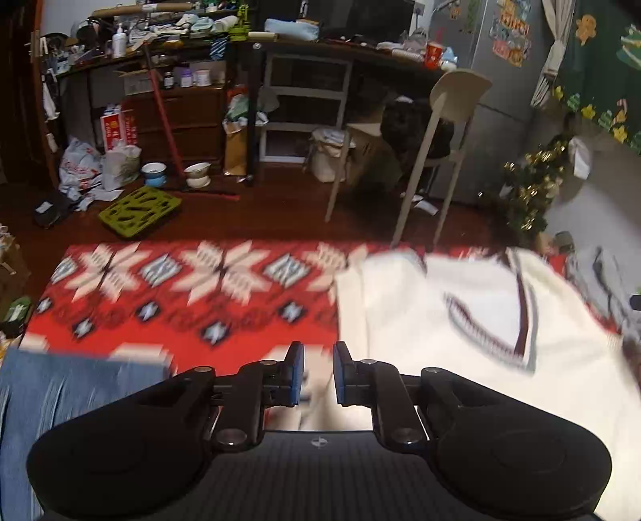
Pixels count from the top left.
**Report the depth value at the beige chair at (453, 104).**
I'd say 72.3 cm.

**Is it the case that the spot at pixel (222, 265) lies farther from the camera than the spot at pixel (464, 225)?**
no

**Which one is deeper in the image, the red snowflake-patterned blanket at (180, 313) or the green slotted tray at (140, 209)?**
It's the green slotted tray.

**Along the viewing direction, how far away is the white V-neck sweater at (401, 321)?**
The depth is 24.8 cm.

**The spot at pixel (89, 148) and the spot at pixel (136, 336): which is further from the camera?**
The spot at pixel (89, 148) is farther.

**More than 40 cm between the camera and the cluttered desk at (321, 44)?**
yes

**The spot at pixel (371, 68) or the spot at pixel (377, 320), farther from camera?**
Looks like the spot at pixel (371, 68).

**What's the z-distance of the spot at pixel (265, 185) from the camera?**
Roughly 141.5 cm from the viewpoint.

